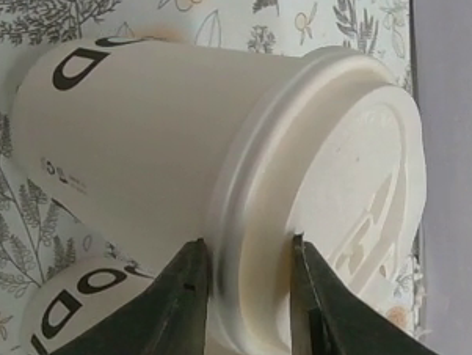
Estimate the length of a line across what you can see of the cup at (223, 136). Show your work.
Actual size ~ 12.2 cm
Edges: (109, 38), (391, 281)
Size in pixels = sqrt((391 - 109)**2 + (281 - 38)**2) = 372 px
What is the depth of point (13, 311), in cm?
24.8
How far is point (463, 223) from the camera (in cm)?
44.1
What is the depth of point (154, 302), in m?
0.10
